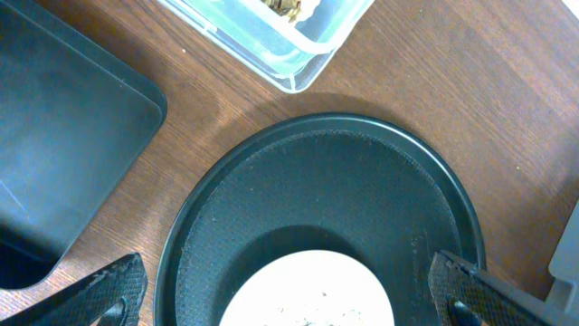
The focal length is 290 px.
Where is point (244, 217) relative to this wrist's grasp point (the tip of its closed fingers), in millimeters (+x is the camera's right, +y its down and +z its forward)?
(-45, 20, 200)

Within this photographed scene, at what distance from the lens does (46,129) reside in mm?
252

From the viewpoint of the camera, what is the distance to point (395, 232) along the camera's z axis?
1.110ft

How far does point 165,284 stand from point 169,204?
7.3cm

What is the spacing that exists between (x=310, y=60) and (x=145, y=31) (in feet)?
0.544

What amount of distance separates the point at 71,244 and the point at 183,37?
213mm

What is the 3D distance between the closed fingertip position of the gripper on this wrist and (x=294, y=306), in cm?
22.6

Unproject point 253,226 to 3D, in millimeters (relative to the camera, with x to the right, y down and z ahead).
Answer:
(-37, 63, 297)

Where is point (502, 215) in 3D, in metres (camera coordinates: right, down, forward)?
(0.280, 0.069, 0.385)

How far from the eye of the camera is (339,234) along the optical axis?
321 millimetres

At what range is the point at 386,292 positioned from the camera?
33.3 cm

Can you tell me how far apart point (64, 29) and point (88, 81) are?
0.047 metres

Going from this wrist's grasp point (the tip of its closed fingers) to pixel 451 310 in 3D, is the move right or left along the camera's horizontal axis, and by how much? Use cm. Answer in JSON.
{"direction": "right", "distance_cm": 4.7}

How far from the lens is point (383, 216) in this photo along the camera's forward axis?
335 mm

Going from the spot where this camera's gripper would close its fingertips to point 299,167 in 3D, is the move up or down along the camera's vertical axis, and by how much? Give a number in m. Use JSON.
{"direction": "up", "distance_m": 0.029}

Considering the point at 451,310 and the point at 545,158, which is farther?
the point at 545,158

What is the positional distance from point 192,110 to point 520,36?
17.64 inches

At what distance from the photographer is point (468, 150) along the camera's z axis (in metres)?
0.373

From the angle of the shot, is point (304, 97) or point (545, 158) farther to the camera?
point (545, 158)

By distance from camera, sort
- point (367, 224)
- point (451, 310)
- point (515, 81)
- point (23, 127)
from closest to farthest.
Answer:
point (451, 310)
point (23, 127)
point (367, 224)
point (515, 81)

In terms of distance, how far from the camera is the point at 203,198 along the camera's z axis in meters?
0.280

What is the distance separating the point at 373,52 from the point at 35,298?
410mm

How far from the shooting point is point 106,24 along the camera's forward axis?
0.883 ft

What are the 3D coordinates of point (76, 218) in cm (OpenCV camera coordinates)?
(-18.8, 4.8, 25.6)

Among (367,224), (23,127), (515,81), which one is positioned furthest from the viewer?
(515,81)

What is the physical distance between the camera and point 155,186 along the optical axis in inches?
10.87
